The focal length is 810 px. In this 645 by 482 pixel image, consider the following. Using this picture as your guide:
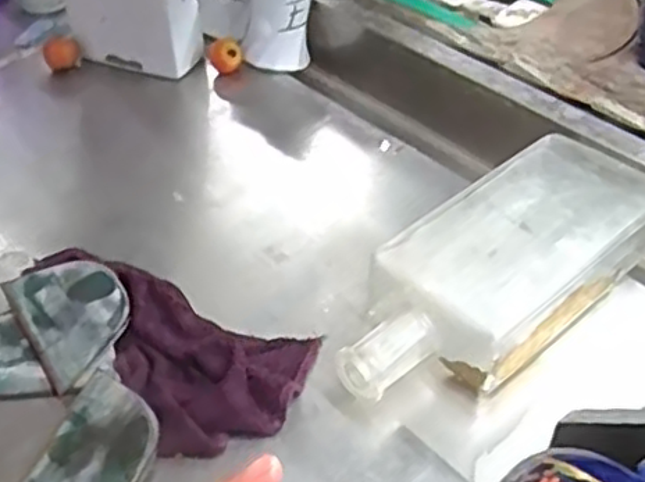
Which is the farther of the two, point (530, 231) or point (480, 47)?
point (480, 47)

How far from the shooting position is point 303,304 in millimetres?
485

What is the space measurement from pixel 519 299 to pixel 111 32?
42.5cm

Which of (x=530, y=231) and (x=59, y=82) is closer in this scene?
(x=530, y=231)

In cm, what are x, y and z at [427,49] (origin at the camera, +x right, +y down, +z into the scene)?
(8.1, -14.7, 62.7)

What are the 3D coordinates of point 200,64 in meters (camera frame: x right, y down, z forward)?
(-0.106, -0.153, 0.701)

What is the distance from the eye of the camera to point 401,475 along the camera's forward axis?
39.7cm

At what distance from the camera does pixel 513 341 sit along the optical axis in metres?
0.418

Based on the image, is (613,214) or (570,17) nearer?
(613,214)

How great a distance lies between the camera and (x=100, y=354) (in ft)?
1.452

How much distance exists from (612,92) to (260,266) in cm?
28.9

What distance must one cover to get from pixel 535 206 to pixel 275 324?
16.7cm

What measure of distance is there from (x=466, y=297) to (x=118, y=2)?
0.398 m

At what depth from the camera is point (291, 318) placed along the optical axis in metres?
0.477

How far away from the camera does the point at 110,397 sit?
1.367 ft

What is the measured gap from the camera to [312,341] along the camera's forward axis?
1.516 ft

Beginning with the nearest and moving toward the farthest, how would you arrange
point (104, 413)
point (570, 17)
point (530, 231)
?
point (104, 413) < point (530, 231) < point (570, 17)

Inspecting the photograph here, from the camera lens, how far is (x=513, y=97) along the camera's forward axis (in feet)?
1.895

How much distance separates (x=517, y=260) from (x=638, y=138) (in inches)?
6.39

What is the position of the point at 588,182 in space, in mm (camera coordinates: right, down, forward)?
(161, -35, 495)

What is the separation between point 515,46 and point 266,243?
27.2 centimetres

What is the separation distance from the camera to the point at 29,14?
765 mm

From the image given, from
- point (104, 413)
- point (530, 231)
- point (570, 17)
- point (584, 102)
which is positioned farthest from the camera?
point (570, 17)
